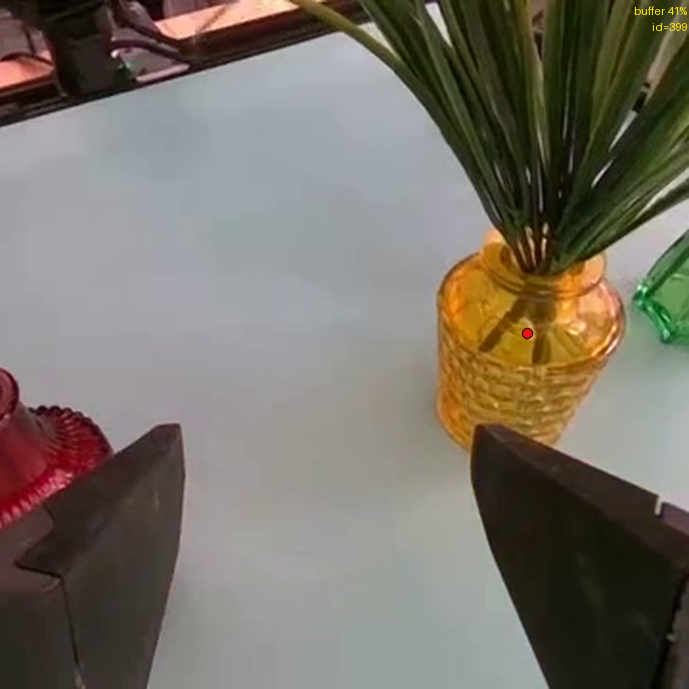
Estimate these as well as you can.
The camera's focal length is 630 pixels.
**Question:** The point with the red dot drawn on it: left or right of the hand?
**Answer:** right

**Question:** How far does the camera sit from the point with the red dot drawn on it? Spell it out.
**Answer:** two hundred thirty-two millimetres

